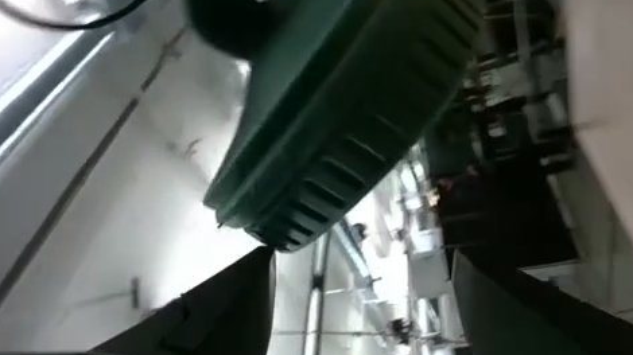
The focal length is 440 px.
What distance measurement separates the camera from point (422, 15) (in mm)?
83

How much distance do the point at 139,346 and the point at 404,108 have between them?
61 mm

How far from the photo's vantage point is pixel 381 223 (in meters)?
4.64

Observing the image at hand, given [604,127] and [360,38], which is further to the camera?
[604,127]

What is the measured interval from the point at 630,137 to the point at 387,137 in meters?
0.24

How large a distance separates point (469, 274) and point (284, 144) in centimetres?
4.9

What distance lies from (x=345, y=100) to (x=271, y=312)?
0.183 ft

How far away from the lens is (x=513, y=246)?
4.24m

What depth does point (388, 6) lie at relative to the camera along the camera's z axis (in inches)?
3.23

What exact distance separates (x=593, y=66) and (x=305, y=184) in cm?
29.1

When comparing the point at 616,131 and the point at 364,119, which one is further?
the point at 616,131

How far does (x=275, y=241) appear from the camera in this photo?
0.342 feet

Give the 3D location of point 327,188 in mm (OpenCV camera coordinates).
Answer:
(2, 2, 93)

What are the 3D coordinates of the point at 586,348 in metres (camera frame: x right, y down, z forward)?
(0.038, 0.024, 0.060)

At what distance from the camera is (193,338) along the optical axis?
0.202ft

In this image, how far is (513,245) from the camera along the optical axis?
4237mm

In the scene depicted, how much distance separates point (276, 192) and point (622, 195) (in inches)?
11.67

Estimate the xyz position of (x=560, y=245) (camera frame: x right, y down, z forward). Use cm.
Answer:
(235.4, 65.5, 411.2)

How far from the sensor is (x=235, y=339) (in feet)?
0.24

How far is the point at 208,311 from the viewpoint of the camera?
70 millimetres

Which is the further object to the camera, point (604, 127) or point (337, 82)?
point (604, 127)
